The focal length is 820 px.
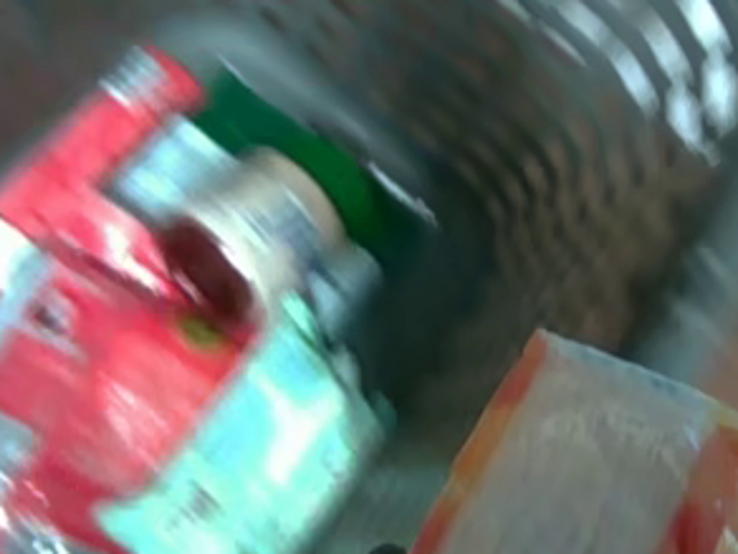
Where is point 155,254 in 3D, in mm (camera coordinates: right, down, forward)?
(-98, -10, 416)

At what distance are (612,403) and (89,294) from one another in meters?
0.35

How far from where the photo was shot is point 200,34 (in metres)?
0.48

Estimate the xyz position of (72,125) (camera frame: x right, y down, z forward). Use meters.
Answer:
(-0.146, -0.076, 0.450)

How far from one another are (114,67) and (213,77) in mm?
49

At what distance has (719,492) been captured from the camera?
72mm

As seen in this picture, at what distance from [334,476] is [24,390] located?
5.51 inches

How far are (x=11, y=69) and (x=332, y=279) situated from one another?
0.17 metres

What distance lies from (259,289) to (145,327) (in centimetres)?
5.8

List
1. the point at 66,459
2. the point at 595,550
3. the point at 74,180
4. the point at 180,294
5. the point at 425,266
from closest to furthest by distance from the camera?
the point at 595,550, the point at 66,459, the point at 180,294, the point at 74,180, the point at 425,266

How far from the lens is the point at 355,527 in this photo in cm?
37.9

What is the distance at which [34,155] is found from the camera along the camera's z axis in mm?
442

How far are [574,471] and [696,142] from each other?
25.8 centimetres

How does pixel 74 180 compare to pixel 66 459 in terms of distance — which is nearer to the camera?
pixel 66 459

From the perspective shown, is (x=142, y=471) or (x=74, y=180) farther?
(x=74, y=180)

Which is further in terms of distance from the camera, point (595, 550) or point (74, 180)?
point (74, 180)

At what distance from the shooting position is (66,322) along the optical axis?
1.280 feet

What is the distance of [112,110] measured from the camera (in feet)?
1.50

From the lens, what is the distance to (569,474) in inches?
2.98

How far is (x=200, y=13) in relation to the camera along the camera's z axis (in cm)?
47.9

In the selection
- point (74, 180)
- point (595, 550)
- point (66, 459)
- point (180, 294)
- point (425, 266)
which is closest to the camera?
point (595, 550)

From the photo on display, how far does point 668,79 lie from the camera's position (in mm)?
327

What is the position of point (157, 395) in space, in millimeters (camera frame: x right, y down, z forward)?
(-91, 53, 387)
